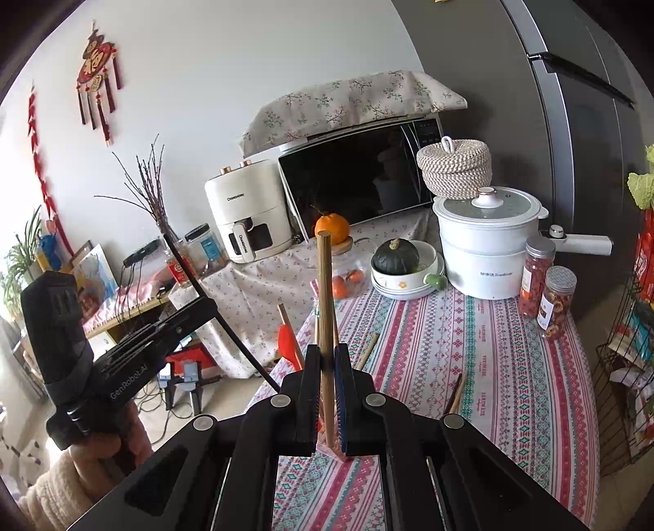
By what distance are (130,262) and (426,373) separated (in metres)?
1.249

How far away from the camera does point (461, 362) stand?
1.198 ft

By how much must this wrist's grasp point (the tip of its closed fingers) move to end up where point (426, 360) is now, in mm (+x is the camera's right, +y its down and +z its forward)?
(166, 89, 265)

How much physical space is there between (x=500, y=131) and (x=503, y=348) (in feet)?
1.963

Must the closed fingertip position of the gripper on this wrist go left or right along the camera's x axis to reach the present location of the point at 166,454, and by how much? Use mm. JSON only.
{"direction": "left", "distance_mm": 46}

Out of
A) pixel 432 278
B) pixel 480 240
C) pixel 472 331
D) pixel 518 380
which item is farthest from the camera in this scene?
pixel 432 278

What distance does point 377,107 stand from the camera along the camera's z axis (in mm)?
501

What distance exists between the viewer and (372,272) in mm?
560

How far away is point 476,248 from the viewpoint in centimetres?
38.9

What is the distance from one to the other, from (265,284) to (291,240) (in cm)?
16.0

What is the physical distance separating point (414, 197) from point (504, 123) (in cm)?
37.1

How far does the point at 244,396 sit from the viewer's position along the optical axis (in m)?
0.850

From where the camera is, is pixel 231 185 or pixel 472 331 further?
pixel 231 185

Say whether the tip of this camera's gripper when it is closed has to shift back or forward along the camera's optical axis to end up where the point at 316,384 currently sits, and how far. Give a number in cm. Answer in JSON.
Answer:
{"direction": "back", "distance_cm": 4.0}

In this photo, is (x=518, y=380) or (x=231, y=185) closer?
(x=518, y=380)

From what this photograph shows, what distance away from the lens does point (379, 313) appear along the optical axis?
1.747ft

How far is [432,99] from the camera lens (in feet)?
1.561

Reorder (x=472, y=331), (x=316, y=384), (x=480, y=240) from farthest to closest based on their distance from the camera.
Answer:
(x=472, y=331), (x=480, y=240), (x=316, y=384)

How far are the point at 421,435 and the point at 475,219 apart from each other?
0.406 meters

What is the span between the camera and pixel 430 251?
20.92 inches

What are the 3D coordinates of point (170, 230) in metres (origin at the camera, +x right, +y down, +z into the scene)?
(-0.653, -0.233, 0.872)

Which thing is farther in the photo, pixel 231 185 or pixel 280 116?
pixel 231 185

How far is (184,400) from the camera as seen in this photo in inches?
35.27

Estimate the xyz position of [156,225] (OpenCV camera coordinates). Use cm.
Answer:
(-77.4, -27.8, 91.7)

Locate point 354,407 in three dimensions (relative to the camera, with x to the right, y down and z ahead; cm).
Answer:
(0.9, 4.0, 7.7)

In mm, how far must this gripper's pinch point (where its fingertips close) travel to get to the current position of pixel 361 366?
323

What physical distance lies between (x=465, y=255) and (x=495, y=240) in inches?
2.85
